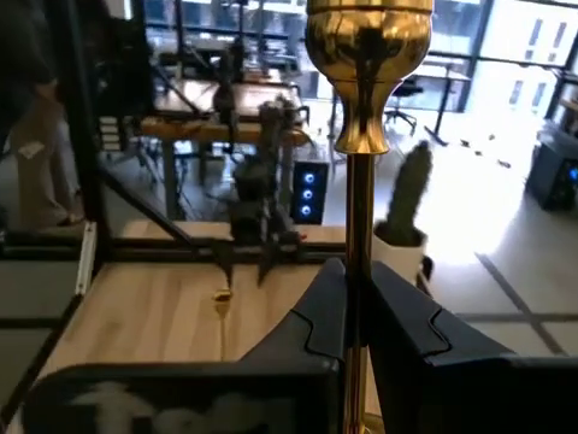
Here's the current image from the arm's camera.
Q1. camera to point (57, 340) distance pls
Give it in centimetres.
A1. Approx. 74.5 centimetres.

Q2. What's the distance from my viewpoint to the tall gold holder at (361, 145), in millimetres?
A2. Approx. 88 millimetres.

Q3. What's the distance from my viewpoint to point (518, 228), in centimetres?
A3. Approx. 300.5 centimetres.

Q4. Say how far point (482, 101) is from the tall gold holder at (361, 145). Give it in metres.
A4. Approx. 5.419 metres.

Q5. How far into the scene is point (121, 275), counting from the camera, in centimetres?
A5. Approx. 91.1 centimetres.

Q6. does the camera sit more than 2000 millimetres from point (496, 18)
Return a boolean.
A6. True

